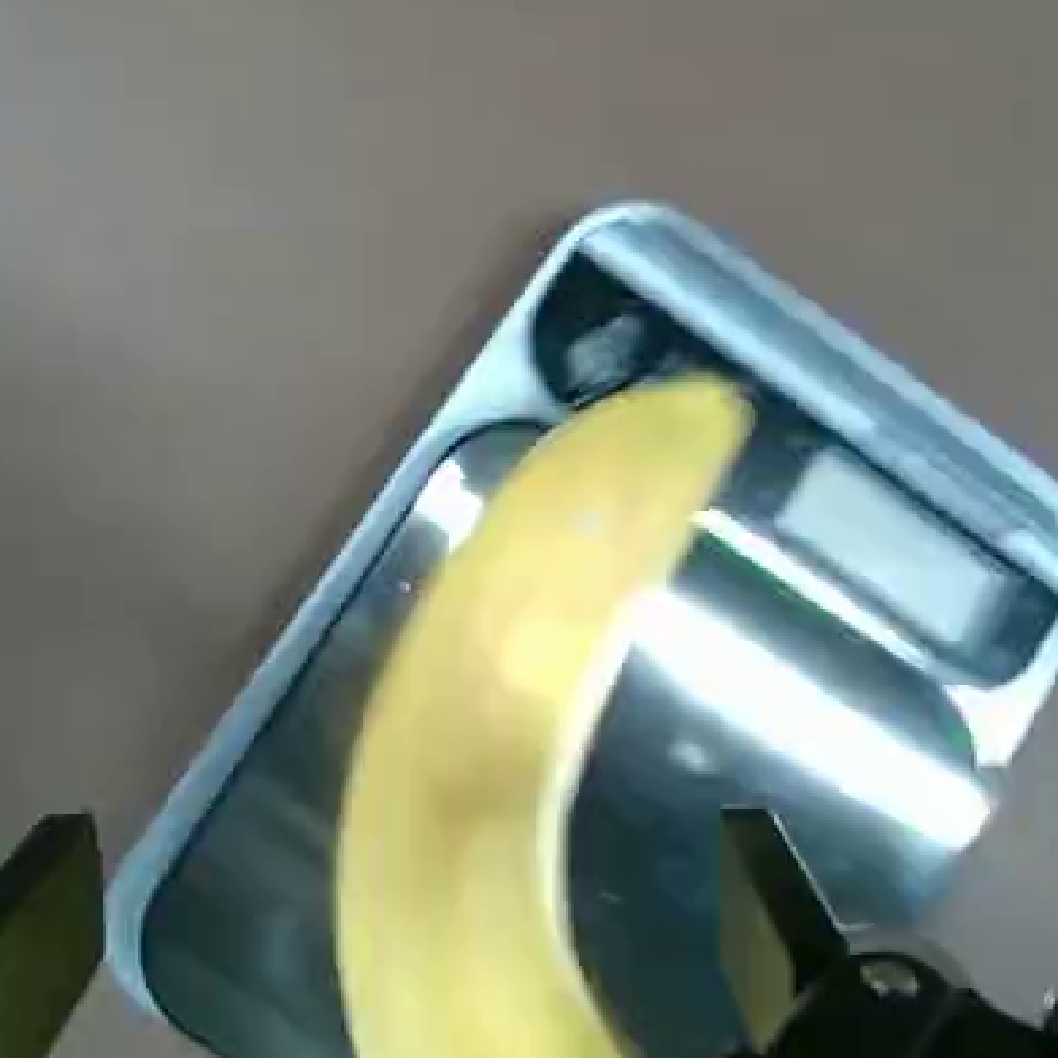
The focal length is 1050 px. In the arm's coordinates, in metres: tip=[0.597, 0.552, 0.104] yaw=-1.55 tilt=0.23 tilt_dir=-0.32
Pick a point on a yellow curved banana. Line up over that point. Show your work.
Yellow curved banana: pixel (466, 999)
Going straight down, the gripper lands at: (414, 786)
Gap right in the picture ≈ 0.009 m
Gap up in the picture ≈ -0.034 m
Picture right, in the arm's axes = (cos(yaw), sin(yaw)) = (cos(-1.55), sin(-1.55)) = (0.021, -1.000)
Picture up, in the arm's axes = (-sin(yaw), cos(yaw)) = (1.000, 0.021)
Move = gap right × picture right + gap up × picture up = 0.009 × (0.021, -1.000) + (-0.034) × (1.000, 0.021) = (-0.034, -0.010) m
Goal = tip + move = (0.597, 0.552) + (-0.034, -0.010) = (0.563, 0.542) m
Length of the move = √((-0.034)² + (-0.010)²) = 0.035 m
Already lined up (within 0.02 m)? 0.035 ≥ 0.02, so no
